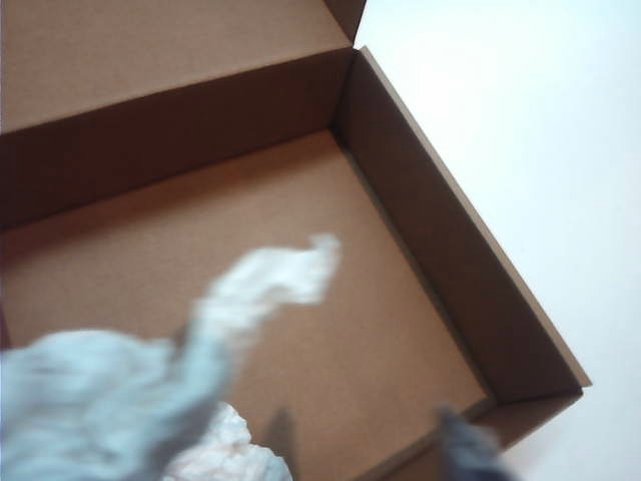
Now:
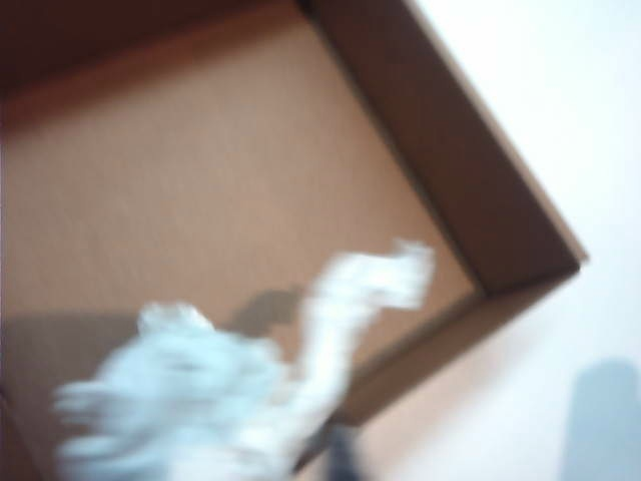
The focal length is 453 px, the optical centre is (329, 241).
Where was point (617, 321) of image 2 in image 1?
[619, 433]
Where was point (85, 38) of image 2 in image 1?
[159, 164]
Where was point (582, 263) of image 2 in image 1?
[584, 388]
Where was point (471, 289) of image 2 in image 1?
[484, 396]
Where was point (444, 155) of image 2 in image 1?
[458, 275]
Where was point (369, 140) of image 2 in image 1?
[391, 254]
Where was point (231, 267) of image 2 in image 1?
[266, 365]
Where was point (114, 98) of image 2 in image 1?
[177, 211]
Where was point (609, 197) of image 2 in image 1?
[609, 314]
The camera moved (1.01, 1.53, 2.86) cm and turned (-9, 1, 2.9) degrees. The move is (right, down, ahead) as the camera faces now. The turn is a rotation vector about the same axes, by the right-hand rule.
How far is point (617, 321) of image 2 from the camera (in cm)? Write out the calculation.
In image 1: (619, 433)
Lens distortion: small
Corrected for the turn = (619, 433) rotated by (9, -1, -2.9) degrees = (601, 339)
Shift in y = 339 - 321 = 18 px
Pixels from centre = 339 - 241 = 98 px
Depth = (focal length * move down - pixels from centre * move ahead) / shift = (453 * 1.53 - 98 * 2.86) / 18 = (693.09 - 280.28) / 18 = 412.81 / 18 = 22.9 cm
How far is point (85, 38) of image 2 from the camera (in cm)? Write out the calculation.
In image 1: (159, 164)
Lens distortion: small
Corrected for the turn = (159, 164) rotated by (9, -1, -2.9) degrees = (137, 97)
Shift in y = 97 - 38 = 59 px
Pixels from centre = 97 - 241 = -144 px
Depth = (focal length * move down - pixels from centre * move ahead) / shift = (453 * 1.53 - (-144) * 2.86) / 59 = (693.09 - (-411.84)) / 59 = 1104.93 / 59 = 18.7 cm
